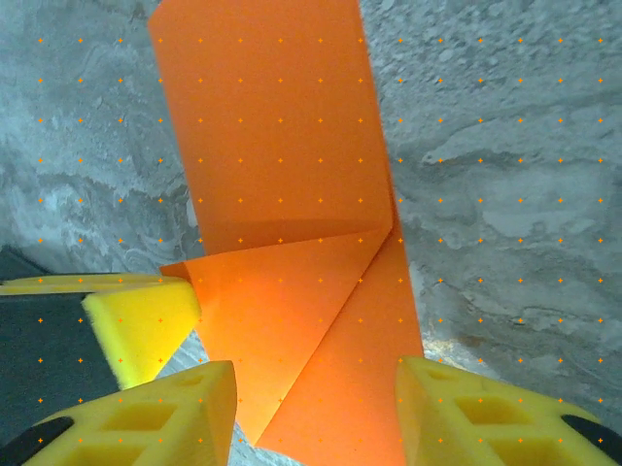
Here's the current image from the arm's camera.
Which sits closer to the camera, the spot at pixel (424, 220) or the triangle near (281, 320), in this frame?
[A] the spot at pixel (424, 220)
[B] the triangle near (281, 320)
A
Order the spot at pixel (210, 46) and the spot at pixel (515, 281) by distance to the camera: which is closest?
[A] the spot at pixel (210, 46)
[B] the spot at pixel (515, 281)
B
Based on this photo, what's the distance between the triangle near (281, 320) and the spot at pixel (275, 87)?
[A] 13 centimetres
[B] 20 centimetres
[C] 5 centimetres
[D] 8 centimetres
D
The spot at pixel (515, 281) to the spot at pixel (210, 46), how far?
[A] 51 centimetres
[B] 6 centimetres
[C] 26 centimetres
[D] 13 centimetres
D
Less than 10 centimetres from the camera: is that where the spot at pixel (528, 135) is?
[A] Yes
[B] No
A
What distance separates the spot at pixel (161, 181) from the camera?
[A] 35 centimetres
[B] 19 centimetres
B
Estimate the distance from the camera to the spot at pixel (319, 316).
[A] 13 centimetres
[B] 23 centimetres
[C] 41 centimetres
A
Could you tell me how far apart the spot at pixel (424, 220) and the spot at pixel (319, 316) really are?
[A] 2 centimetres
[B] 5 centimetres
B
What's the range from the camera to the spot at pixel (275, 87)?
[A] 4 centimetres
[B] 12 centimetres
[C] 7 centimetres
B
